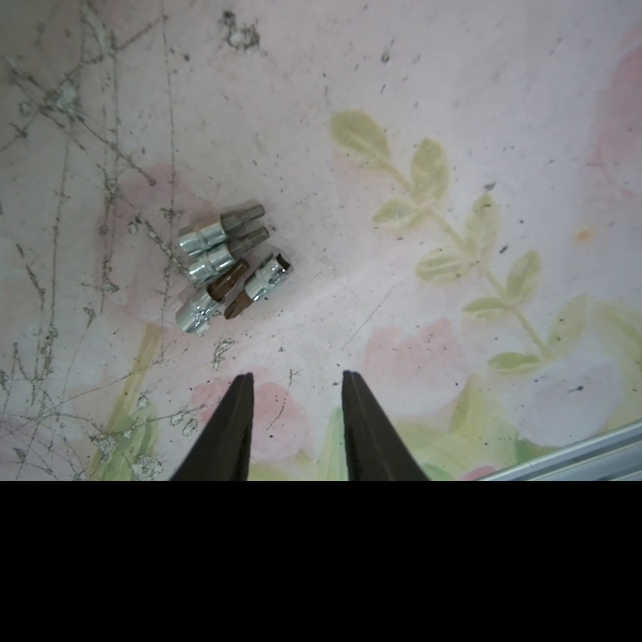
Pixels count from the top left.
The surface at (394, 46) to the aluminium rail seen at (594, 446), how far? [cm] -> 24.5 cm.
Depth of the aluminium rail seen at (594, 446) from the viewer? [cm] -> 18.8 cm.
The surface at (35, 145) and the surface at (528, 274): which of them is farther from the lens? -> The surface at (528, 274).
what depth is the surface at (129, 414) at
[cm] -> 14.9 cm.
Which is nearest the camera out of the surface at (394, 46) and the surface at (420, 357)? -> The surface at (394, 46).
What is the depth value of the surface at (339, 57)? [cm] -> 9.2 cm.
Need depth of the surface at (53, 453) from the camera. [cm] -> 15.7 cm.
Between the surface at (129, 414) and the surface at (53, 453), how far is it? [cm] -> 6.2 cm.
